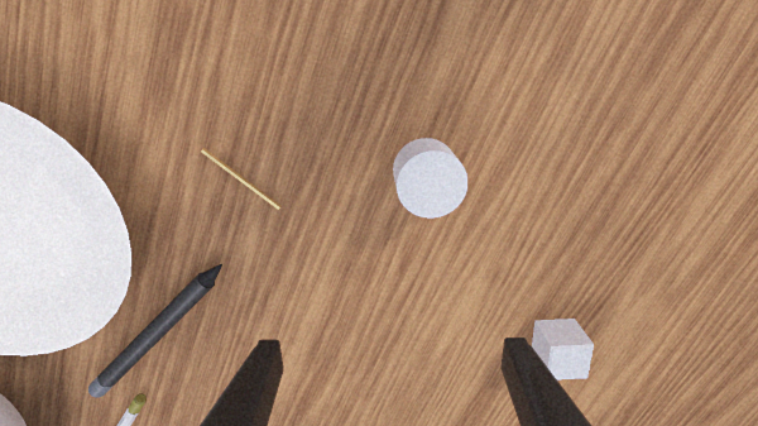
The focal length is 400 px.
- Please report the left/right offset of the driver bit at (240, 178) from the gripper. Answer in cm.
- 8.7cm to the left
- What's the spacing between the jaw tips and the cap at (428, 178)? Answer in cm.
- 11.0cm
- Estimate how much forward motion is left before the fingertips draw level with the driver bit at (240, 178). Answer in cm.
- 12.8cm
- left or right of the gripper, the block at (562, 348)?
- Right
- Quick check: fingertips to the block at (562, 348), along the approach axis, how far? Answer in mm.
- 109mm
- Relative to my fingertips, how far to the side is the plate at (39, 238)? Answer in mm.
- 212mm to the left
